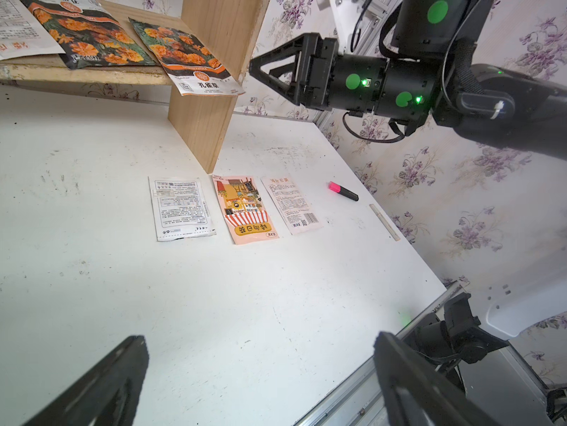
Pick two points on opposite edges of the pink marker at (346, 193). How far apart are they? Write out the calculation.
Actual size ≈ 10.7 cm
Edges: (328, 184), (358, 199)
Size in pixels = √((358 - 328)² + (199 - 184)²) = 34 px
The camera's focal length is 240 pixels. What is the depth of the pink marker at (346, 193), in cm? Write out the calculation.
Distance from the camera = focal length × actual size / size in pixels = 240 × 10.7 / 34 = 75.5 cm
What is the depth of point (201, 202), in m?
0.50
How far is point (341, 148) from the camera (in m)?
0.99
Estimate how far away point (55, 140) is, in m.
0.45
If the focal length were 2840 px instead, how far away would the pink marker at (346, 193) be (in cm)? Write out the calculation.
Distance from the camera = focal length × actual size / size in pixels = 2840 × 10.7 / 34 = 893.8 cm
